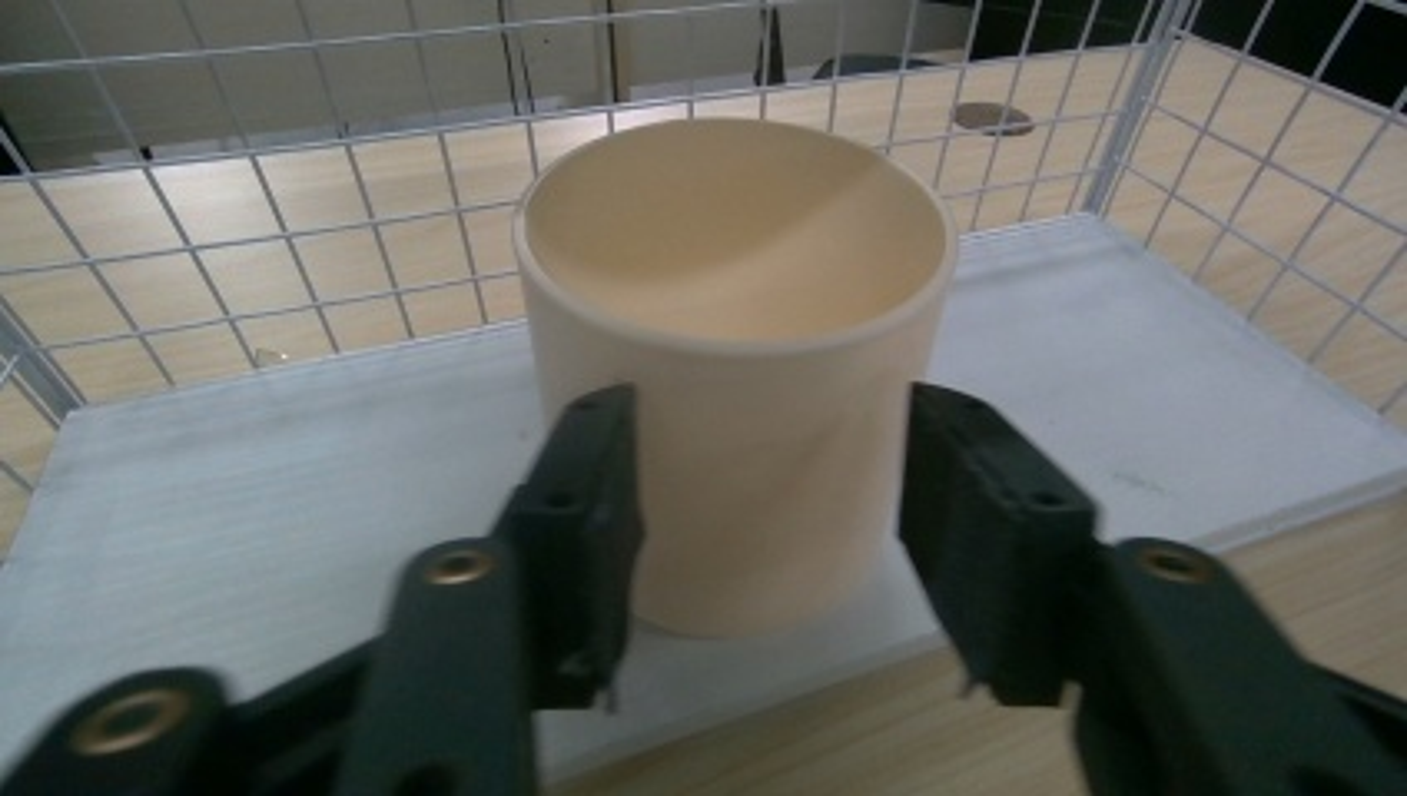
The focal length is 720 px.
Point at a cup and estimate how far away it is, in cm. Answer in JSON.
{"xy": [735, 247], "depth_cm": 19.6}
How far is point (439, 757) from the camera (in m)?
0.049
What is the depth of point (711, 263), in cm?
19.8
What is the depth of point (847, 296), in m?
0.186
